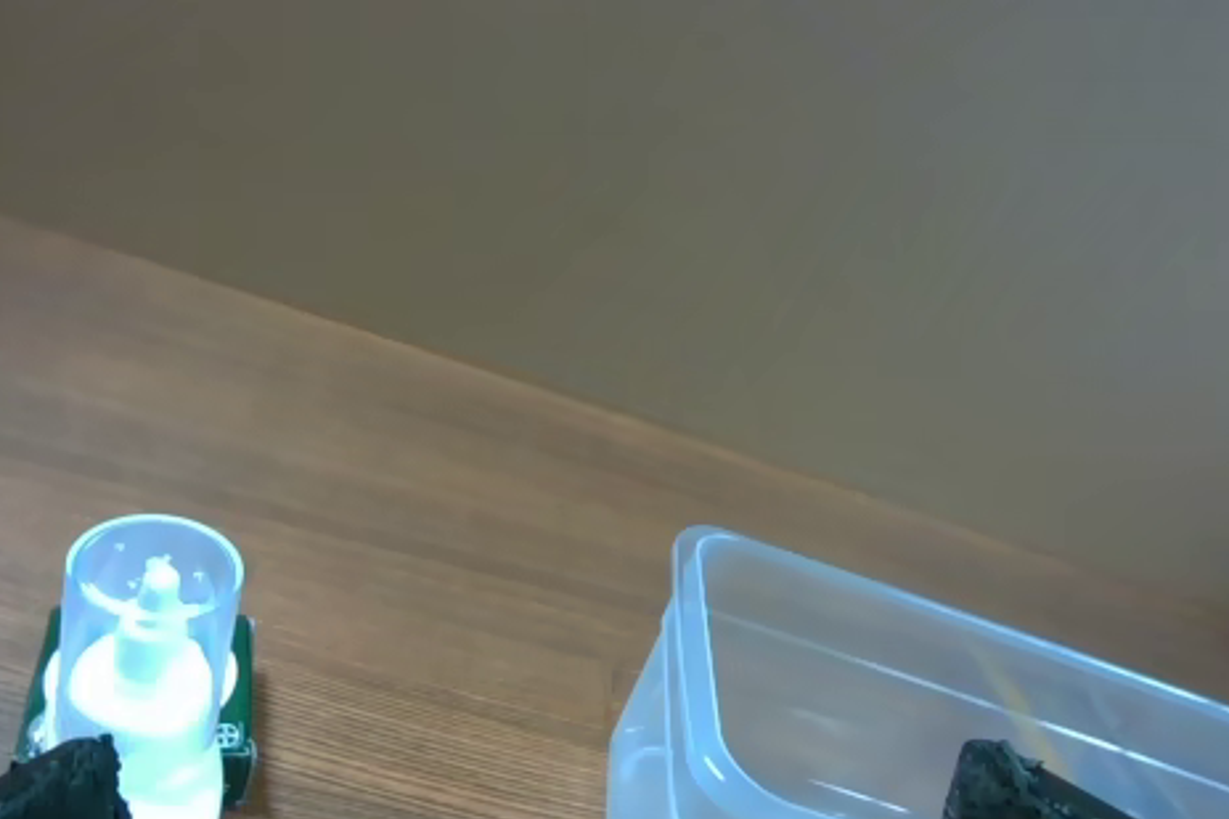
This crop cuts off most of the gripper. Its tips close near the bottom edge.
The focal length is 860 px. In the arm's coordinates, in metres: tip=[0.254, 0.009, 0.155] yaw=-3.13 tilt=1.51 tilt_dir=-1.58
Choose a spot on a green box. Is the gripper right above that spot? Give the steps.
Green box: at (239, 719)
Going straight down, the gripper lands: below the picture
Offset right in the picture: about -0.048 m
Offset up in the picture: about 0.129 m
Picture right, in the arm's axes = (cos(yaw), sin(yaw)) = (cos(-3.13), sin(-3.13)) = (-1.000, -0.012)
Picture up, in the arm's axes = (-sin(yaw), cos(yaw)) = (0.012, -1.000)
Move = offset right * picture right + offset up * picture up = -0.048 * (-1.000, -0.012) + 0.129 * (0.012, -1.000) = (0.050, -0.128) m
New position = tip + move = (0.254, 0.009) + (0.050, -0.128) = (0.304, -0.119) m
Distance to move = sqrt(0.050^2 + (-0.128)^2) = 0.137 m
Lined up (within 0.02 m)? 0.137 >= 0.02, so no
